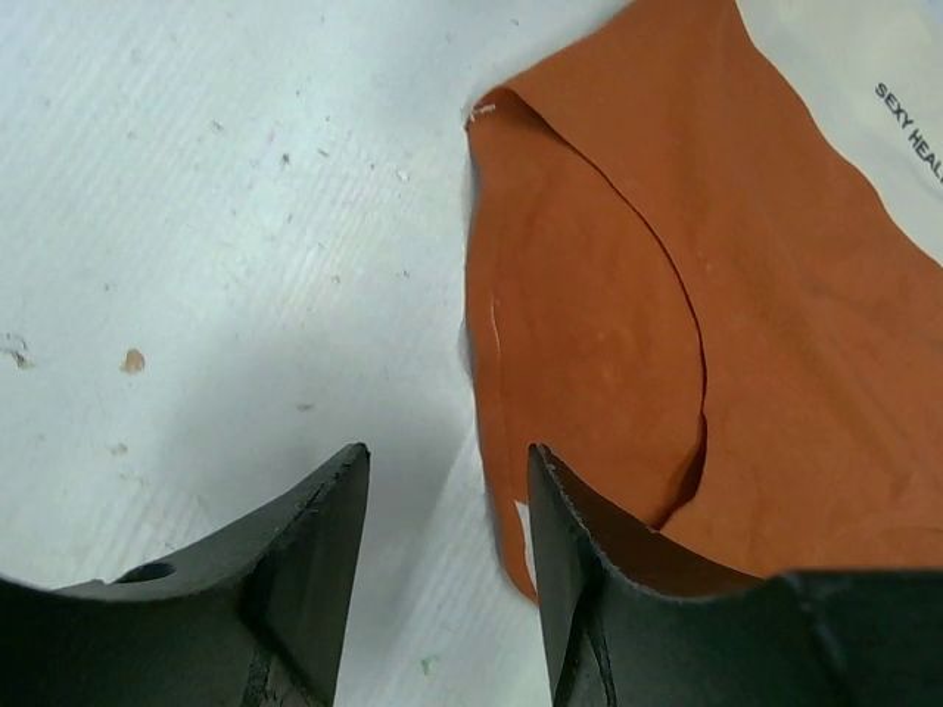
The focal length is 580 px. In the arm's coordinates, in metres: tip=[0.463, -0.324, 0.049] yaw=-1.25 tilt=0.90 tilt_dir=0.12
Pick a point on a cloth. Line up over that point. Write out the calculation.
Cloth: at (705, 280)
Going straight down, the gripper lands at: (429, 440)
Gap right in the picture ≈ 0.099 m
Gap up in the picture ≈ 0.054 m
Picture right, in the arm's axes = (cos(yaw), sin(yaw)) = (cos(-1.25), sin(-1.25)) = (0.315, -0.949)
Picture up, in the arm's axes = (-sin(yaw), cos(yaw)) = (0.949, 0.315)
Move = gap right * picture right + gap up * picture up = 0.099 * (0.315, -0.949) + 0.054 * (0.949, 0.315) = (0.082, -0.077) m
New position = tip + move = (0.463, -0.324) + (0.082, -0.077) = (0.545, -0.401) m
Length of the move = sqrt(0.082^2 + (-0.077)^2) = 0.112 m
Lined up already (within 0.02 m)? 0.112 >= 0.02, so no
